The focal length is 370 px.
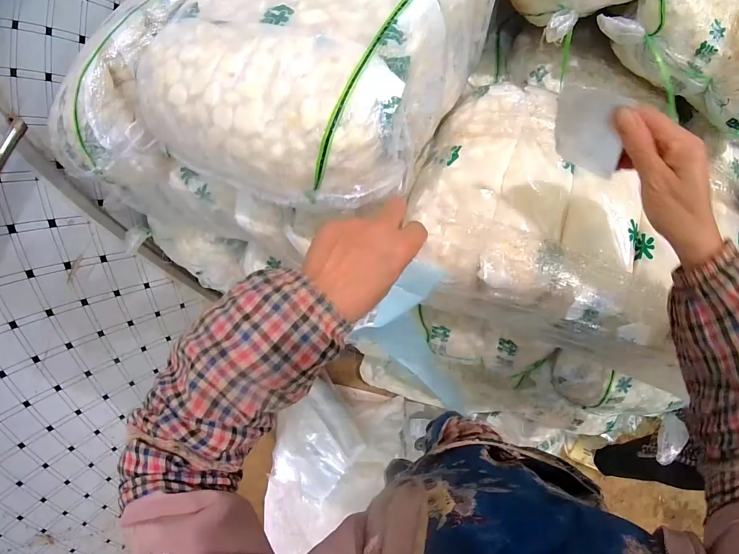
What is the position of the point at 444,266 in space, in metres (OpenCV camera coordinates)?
(0.069, -0.010, 0.343)

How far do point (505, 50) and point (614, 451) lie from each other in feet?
3.458

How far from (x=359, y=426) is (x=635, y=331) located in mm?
967

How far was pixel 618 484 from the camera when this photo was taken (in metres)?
0.927

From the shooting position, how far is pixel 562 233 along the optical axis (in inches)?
12.53

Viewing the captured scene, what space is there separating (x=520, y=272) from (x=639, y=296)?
0.400 ft

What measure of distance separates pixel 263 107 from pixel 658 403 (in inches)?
24.86

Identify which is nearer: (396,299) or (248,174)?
(248,174)

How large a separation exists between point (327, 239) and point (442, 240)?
120 mm

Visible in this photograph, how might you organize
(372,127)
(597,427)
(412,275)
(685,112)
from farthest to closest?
(597,427)
(685,112)
(412,275)
(372,127)

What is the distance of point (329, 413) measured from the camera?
114.9 cm

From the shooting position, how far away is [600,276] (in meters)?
0.301

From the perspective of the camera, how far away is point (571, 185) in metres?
0.328

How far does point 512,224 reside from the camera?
0.320 metres

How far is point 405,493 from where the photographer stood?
27.8 cm

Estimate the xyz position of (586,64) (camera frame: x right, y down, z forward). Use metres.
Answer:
(0.285, -0.315, 0.404)

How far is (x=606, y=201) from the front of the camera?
310 mm

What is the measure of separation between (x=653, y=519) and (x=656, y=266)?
135.5 cm

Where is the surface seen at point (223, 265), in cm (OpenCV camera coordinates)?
(-27.2, -2.5, 65.4)

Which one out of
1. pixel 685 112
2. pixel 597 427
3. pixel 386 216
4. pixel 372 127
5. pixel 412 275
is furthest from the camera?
pixel 597 427

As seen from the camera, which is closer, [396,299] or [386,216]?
[386,216]

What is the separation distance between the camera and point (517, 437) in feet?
3.297

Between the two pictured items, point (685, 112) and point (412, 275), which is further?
point (685, 112)
